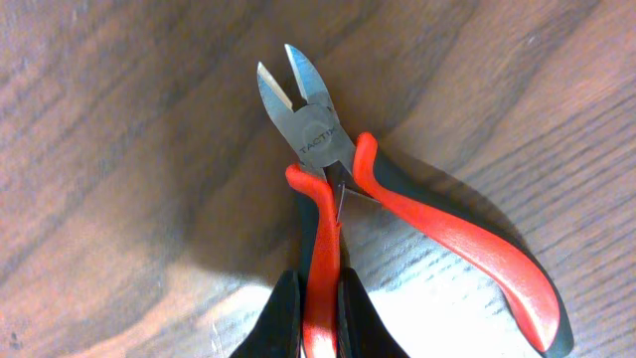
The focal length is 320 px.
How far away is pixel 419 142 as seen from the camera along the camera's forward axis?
0.084 metres

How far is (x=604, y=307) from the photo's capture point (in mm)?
95

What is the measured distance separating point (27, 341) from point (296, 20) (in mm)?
136

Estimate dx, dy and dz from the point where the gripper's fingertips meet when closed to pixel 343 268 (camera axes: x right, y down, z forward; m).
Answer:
(0.009, -0.008, 0.000)

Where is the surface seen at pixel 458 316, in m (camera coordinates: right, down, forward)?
(0.044, 0.043, 0.098)

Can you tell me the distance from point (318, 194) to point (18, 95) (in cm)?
8.6

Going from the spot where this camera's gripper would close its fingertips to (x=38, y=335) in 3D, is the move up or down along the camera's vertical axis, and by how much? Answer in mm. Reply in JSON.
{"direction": "down", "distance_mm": 19}

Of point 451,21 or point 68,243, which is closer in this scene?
point 451,21

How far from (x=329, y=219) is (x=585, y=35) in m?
0.076

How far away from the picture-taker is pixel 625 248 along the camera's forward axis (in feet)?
0.293

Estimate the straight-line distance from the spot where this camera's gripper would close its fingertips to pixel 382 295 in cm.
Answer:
2.1

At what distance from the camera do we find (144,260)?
0.098 meters

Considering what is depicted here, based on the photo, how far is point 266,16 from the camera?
78 mm

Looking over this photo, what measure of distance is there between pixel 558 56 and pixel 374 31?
4.5 centimetres

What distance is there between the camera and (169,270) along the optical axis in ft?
0.324

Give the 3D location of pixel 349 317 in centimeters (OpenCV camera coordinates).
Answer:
(0.7, 2.9, 6.7)

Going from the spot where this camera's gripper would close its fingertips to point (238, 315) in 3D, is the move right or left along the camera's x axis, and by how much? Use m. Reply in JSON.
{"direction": "left", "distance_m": 0.024}

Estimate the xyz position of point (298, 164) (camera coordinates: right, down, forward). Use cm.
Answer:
(-0.4, -0.4, 8.7)

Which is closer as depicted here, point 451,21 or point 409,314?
point 451,21

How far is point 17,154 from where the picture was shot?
0.299 feet

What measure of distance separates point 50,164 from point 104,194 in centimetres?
1.7

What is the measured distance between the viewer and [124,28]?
0.081 m

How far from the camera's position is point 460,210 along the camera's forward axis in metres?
0.087

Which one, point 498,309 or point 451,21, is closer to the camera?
point 451,21

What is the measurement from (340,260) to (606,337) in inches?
3.34
